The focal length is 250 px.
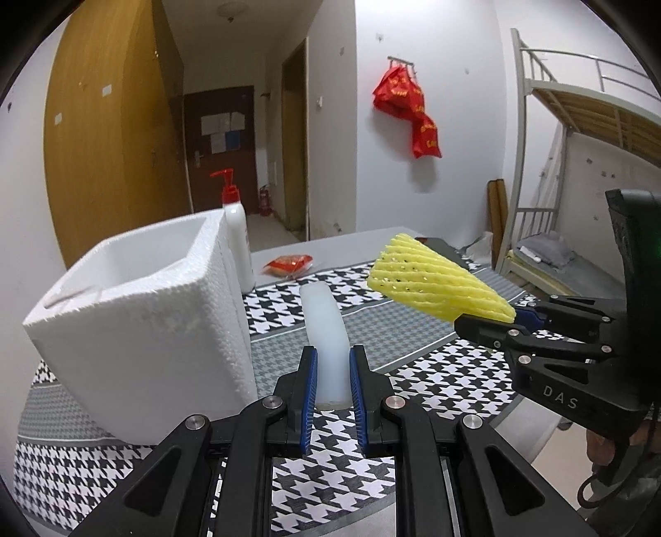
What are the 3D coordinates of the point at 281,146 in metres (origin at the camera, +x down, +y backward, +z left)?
(-1.562, -2.474, 0.558)

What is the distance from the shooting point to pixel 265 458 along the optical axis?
5.3 centimetres

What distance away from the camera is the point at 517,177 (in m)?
0.996

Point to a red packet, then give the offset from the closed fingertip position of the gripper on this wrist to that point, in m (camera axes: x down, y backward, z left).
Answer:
(289, 264), offset (-0.076, -0.319, 0.076)

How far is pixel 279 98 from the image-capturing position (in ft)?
7.337

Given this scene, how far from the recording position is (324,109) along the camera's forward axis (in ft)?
4.821

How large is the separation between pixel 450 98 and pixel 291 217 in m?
2.114

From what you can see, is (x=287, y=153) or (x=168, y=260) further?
(x=287, y=153)

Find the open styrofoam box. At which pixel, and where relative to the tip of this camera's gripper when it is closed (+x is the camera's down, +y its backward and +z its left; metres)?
(145, 302), offset (-0.027, 0.015, 0.105)

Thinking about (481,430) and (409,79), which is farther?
(409,79)

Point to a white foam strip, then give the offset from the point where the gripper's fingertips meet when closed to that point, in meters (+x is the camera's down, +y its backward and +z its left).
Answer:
[324, 326], offset (-0.015, 0.000, 0.004)

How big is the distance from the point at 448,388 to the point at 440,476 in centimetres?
22.8

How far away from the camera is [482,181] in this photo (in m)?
1.771

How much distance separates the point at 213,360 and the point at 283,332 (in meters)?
0.175

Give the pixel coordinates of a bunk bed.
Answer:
[597, 122]

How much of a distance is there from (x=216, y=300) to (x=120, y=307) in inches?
2.47

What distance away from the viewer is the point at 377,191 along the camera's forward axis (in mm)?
1433

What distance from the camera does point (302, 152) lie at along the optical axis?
248.2cm

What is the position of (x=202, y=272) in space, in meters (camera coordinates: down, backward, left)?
(-0.008, -0.123, 0.069)

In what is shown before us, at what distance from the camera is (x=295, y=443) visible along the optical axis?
0.200 feet

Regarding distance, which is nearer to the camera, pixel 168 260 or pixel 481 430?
pixel 481 430
